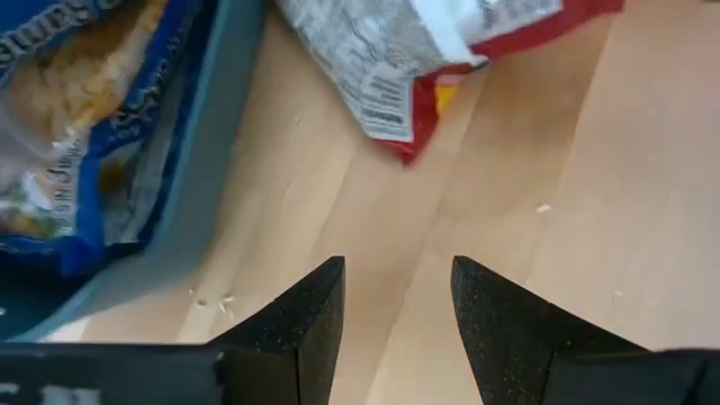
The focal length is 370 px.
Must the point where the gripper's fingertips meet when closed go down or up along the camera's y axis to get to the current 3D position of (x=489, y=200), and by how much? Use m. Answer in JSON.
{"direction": "up", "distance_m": 0.022}

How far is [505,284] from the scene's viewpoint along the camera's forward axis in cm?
8.5

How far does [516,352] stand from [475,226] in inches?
4.35

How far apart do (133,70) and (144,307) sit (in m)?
0.120

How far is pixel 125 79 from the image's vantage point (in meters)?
0.123

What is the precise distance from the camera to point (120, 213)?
117 mm

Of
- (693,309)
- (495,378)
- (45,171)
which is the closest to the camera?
(495,378)

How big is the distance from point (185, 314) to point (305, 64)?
14.4 centimetres

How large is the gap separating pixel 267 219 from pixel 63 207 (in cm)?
8.8

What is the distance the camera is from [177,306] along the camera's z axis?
0.182m

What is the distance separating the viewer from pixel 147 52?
128mm

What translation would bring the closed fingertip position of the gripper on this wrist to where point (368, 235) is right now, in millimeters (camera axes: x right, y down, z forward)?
(-8, -5, 69)

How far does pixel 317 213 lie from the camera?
0.600 feet

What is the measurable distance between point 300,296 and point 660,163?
183 millimetres

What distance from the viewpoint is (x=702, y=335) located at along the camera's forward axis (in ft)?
0.511

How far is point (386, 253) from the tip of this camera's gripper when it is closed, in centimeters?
6.6

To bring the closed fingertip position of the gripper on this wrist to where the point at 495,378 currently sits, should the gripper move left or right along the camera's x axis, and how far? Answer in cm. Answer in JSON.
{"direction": "right", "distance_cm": 1.8}

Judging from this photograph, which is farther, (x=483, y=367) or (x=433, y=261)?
(x=433, y=261)

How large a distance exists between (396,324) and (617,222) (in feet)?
0.370

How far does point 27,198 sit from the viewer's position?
109mm

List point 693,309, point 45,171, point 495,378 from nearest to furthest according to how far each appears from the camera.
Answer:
1. point 495,378
2. point 45,171
3. point 693,309

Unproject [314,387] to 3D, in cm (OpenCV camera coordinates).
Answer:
(-1.0, 3.5, 7.1)

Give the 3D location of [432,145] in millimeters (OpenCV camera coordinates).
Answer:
(35, -30, 183)

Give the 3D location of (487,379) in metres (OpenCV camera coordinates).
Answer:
(0.028, 0.039, 0.081)

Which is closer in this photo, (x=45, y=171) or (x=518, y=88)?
(x=45, y=171)

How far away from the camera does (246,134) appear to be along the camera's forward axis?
19.4cm

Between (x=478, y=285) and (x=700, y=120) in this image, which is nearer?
(x=478, y=285)
